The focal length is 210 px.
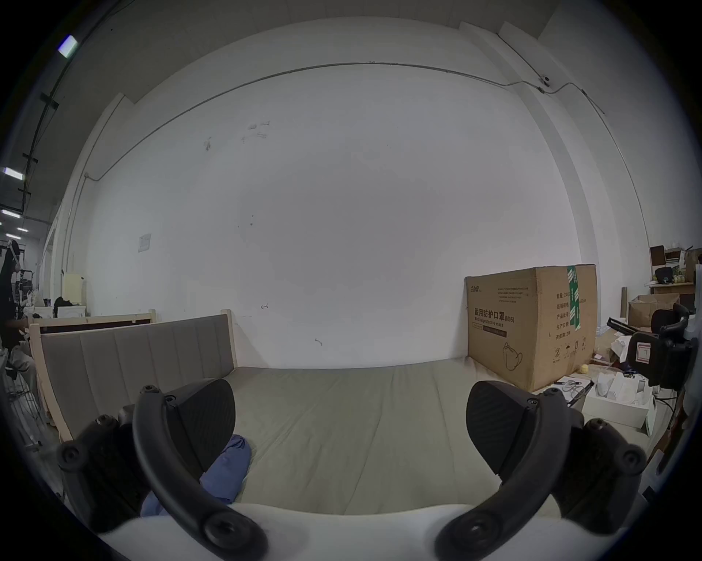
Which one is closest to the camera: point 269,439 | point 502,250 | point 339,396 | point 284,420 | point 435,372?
point 269,439

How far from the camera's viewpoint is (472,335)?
42.90 inches

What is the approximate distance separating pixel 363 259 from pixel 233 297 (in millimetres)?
883

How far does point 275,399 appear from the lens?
0.76 meters

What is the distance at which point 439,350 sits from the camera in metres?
1.16

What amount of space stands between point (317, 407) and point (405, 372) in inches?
20.33

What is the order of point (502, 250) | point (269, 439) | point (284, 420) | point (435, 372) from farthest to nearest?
point (502, 250) → point (435, 372) → point (284, 420) → point (269, 439)

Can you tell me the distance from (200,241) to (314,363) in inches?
46.76

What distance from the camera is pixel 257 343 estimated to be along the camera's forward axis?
3.942 feet

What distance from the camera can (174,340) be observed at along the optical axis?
693mm

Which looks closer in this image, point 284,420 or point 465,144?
point 284,420

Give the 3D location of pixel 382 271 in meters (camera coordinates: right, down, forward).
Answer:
(0.181, -0.060, 1.201)

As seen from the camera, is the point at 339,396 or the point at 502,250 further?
the point at 502,250

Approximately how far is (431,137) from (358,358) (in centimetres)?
162.4

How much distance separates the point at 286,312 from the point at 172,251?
3.736 feet

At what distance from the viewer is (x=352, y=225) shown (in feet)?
4.01

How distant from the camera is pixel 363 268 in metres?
1.21

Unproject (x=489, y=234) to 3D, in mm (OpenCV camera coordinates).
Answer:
(926, -316, 1183)

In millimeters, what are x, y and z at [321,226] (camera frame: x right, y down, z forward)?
(-184, -332, 1229)

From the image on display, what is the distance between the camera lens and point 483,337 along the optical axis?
96.5 centimetres

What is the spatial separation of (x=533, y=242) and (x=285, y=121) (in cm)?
215.2

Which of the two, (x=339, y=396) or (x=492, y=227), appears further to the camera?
(x=492, y=227)

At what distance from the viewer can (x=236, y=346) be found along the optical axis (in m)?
1.20
